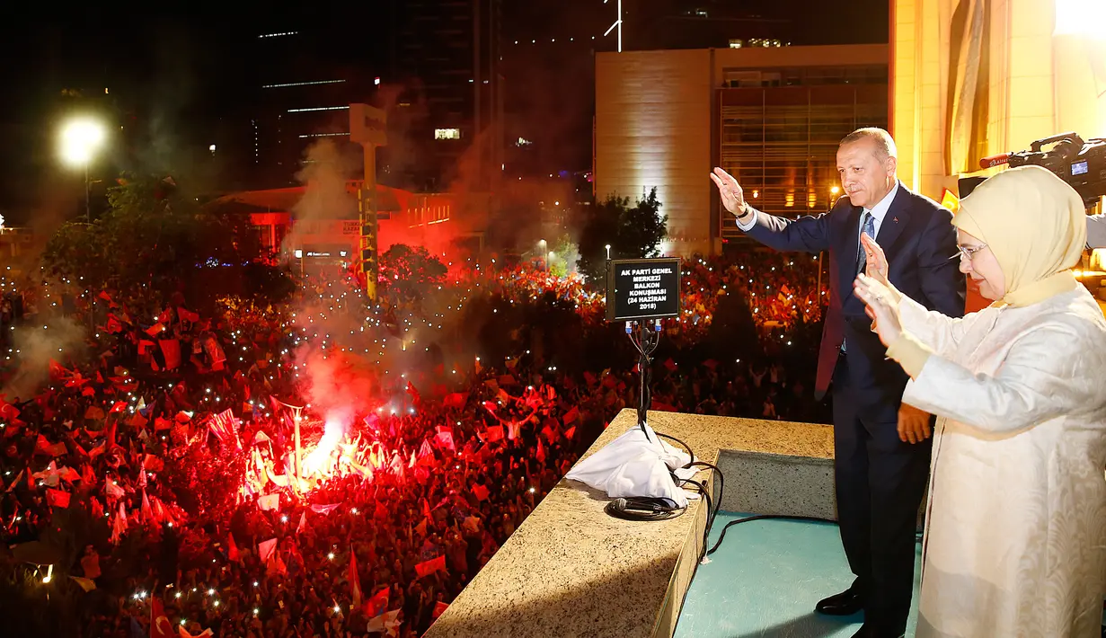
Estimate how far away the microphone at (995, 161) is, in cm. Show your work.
Opposite edges: (979, 163), (1010, 156)
Actual size parallel to the image plane ≈ 15.1 cm
Apparent size = sqrt((1010 - 979)^2 + (163 - 156)^2) = 32 px
Focal length ≈ 800 px
Depth = focal length * actual size / apparent size = 800 * 15.1 / 32 = 377.5 cm
